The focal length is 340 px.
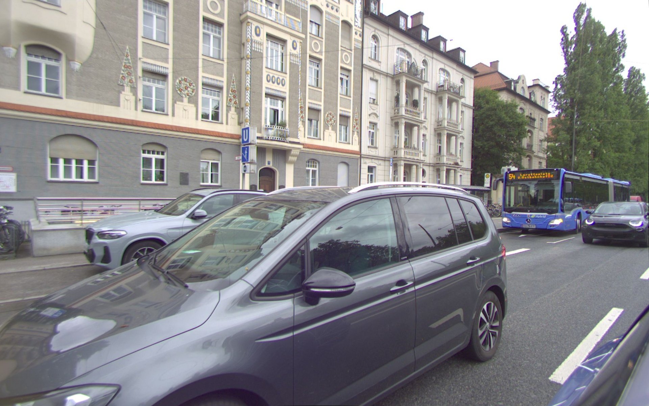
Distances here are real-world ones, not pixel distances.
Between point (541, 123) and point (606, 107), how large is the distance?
12778 mm

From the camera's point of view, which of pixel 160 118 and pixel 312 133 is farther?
pixel 312 133

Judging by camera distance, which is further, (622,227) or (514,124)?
(514,124)

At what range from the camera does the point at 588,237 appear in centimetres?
1228

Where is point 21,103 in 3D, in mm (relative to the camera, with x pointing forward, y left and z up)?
(14665, 13034, 4021)

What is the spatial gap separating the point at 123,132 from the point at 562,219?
21.2 metres

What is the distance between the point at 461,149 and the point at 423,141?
7.58 meters

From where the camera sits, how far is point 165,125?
1845 cm

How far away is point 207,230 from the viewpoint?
2940 millimetres

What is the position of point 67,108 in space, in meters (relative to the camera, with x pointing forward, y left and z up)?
(15.71, 11.85, 4.07)

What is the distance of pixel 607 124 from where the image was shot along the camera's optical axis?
4508 centimetres

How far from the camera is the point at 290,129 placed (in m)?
23.1

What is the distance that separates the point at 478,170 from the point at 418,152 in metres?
15.7

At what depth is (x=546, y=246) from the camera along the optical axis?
1093cm

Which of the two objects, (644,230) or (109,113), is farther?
(109,113)

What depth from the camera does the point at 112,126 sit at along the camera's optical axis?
16874 millimetres

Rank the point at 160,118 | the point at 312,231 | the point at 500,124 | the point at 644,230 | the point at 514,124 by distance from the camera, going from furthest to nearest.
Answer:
the point at 500,124 > the point at 514,124 > the point at 160,118 > the point at 644,230 > the point at 312,231

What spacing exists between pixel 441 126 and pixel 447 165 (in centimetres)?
423

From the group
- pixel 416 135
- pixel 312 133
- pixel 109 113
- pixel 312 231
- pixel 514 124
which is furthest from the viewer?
pixel 514 124

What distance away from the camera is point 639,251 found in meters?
9.83

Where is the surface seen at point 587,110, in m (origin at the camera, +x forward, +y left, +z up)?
(42.33, -33.74, 10.79)

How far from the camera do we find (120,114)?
17.1 meters

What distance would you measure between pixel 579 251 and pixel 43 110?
21.3 m
